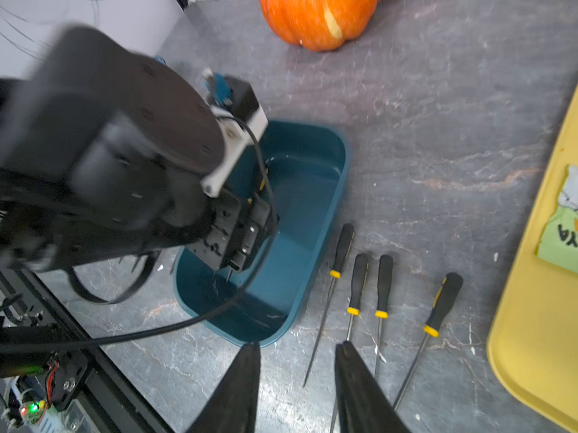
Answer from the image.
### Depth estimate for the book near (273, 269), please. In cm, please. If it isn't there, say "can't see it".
can't see it

### Locate the tabletop with one point. If it isn't there, say "can't see it".
(444, 131)

